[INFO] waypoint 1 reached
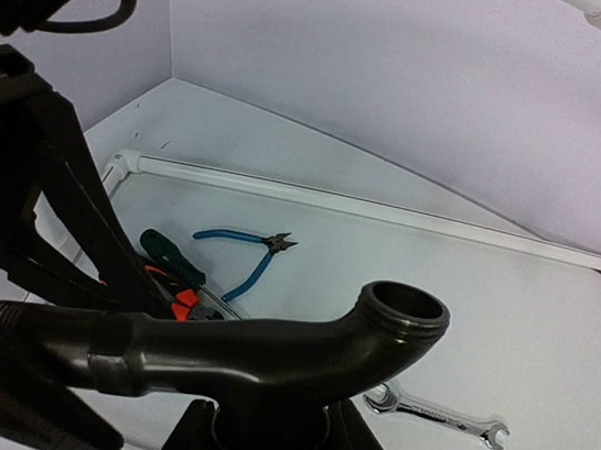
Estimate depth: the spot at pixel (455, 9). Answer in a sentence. The camera depth at the spot at pixel (455, 9) is 17.5 inches.
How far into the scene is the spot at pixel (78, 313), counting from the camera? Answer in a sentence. The photo places the spot at pixel (78, 313) at a depth of 2.9 inches.
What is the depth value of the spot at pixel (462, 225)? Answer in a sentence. The photo places the spot at pixel (462, 225) at a depth of 20.9 inches.
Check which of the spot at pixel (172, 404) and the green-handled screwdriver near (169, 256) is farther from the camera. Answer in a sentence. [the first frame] Of the pair the spot at pixel (172, 404) and the green-handled screwdriver near (169, 256), the one farther out is the green-handled screwdriver near (169, 256).
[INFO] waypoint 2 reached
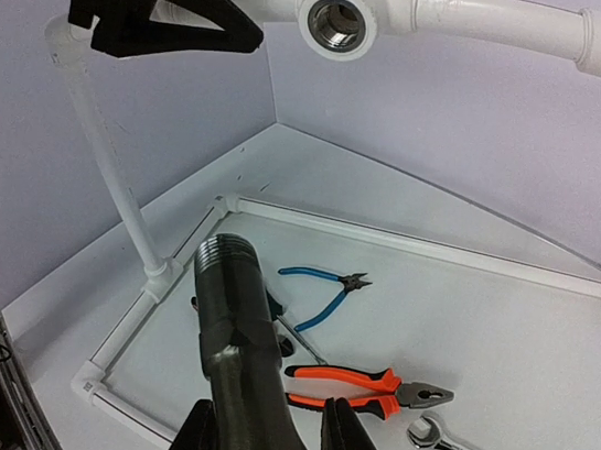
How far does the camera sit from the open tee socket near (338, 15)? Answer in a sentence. The z-distance from the camera to the open tee socket near (338, 15) is 6.5 inches.
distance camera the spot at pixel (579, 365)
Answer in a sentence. The estimated depth of the spot at pixel (579, 365) from the camera is 15.1 inches.
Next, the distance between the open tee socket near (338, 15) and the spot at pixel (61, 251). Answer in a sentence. A straight line from the open tee socket near (338, 15) to the spot at pixel (61, 251) would be 25.0 inches long.
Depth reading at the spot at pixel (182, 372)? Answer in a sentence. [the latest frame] Along the camera's viewing axis, the spot at pixel (182, 372) is 17.1 inches out.
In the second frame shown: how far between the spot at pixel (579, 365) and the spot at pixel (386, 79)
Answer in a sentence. From the spot at pixel (579, 365) to the spot at pixel (386, 79) it is 21.3 inches.
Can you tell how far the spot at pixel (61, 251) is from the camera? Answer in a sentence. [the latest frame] The z-distance from the camera to the spot at pixel (61, 251) is 23.2 inches.
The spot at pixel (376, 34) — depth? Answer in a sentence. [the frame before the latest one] The range from the camera to the spot at pixel (376, 34) is 20.6 inches.
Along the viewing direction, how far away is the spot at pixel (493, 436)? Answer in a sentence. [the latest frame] The distance between the lens and the spot at pixel (493, 436) is 13.6 inches.
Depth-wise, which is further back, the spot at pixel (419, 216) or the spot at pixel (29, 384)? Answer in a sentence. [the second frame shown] Of the pair the spot at pixel (419, 216) and the spot at pixel (29, 384), the one farther out is the spot at pixel (419, 216).
